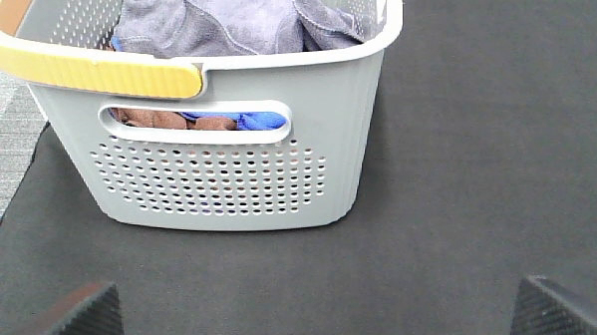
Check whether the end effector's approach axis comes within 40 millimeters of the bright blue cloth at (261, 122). no
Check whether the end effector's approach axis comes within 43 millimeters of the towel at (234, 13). no
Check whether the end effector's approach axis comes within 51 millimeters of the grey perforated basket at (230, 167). no
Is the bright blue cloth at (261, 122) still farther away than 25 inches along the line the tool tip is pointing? no
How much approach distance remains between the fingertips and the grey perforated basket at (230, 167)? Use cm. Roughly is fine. 23 centimeters
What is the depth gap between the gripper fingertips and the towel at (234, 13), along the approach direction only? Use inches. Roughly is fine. 17 inches
